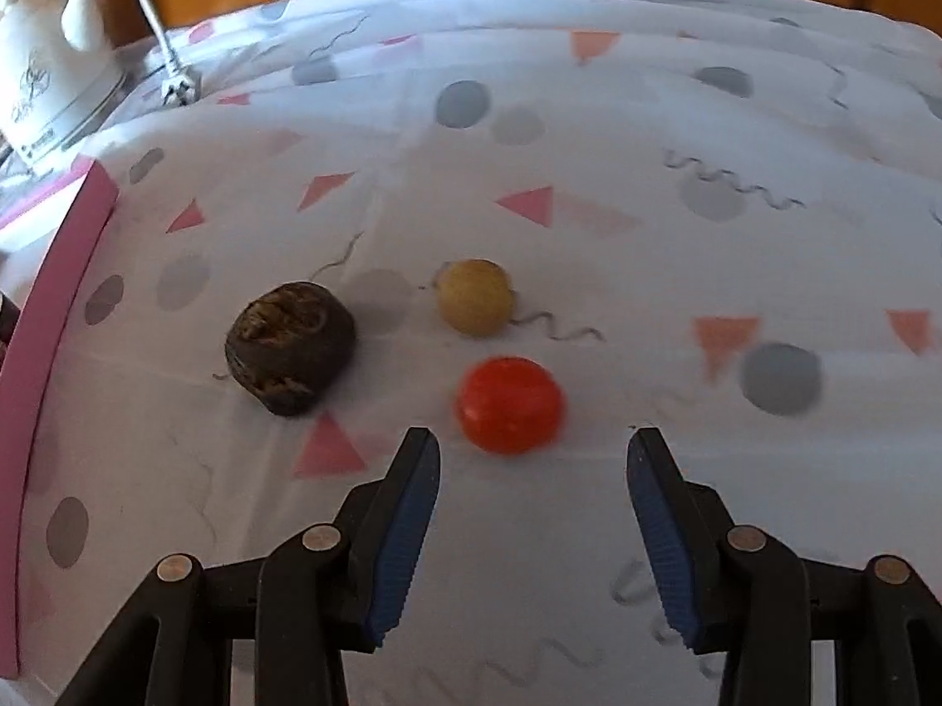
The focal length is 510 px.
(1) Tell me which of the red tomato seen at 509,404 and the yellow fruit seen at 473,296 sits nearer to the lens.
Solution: the red tomato
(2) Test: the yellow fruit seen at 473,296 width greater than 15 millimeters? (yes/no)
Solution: yes
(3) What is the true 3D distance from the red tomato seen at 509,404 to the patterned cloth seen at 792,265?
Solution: 126 millimeters
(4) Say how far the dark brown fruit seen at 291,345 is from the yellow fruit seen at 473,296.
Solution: 61 millimeters
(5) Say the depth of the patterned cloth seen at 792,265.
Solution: 184 millimeters
